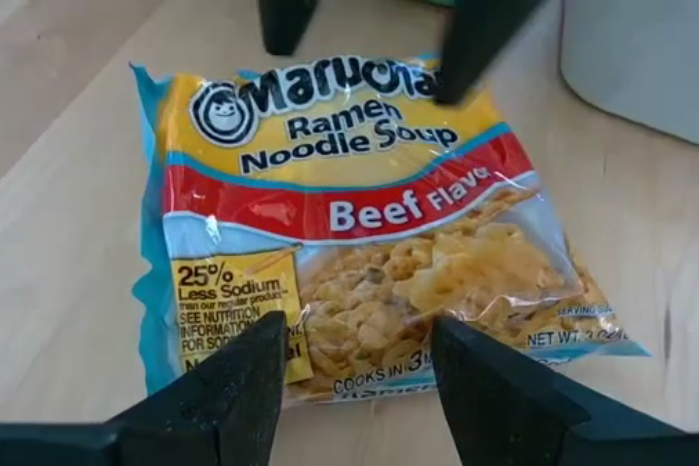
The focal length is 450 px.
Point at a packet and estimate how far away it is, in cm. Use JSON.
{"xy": [348, 209], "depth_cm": 12.2}
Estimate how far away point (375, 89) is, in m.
0.138
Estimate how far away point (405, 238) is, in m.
0.120
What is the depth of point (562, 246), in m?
0.120
